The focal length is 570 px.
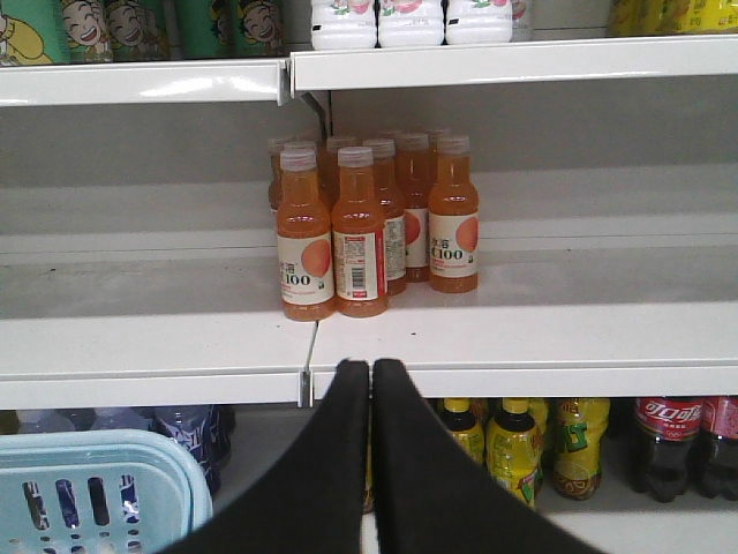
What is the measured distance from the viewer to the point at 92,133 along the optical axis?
84.1cm

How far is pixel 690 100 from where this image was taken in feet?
2.63

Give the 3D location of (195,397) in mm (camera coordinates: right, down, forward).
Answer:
(-172, 139, 578)

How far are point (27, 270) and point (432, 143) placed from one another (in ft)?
2.09

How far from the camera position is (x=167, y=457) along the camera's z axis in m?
0.31

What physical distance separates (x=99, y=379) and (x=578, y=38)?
0.72 m

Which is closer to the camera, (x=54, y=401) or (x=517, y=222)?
(x=54, y=401)

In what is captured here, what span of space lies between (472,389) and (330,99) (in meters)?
0.47

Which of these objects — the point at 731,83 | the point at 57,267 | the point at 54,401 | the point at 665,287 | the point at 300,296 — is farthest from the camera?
the point at 57,267

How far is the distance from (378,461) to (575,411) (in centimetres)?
72.0

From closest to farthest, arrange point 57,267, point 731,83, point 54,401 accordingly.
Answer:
point 54,401 < point 731,83 < point 57,267

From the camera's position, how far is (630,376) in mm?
559

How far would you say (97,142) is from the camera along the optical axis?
84.6cm

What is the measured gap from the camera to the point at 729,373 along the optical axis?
1.822 ft

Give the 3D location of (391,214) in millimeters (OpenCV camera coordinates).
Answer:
(31, -56, 687)

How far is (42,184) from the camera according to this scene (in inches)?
34.12

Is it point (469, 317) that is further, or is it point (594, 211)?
point (594, 211)

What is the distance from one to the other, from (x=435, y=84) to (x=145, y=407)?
0.56m

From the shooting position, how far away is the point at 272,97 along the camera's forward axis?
472mm

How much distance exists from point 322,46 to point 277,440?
0.65 meters

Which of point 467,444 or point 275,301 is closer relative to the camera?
point 467,444

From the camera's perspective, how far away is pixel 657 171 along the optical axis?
0.84 m

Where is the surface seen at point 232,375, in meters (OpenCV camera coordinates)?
(-0.134, 0.116, 0.576)
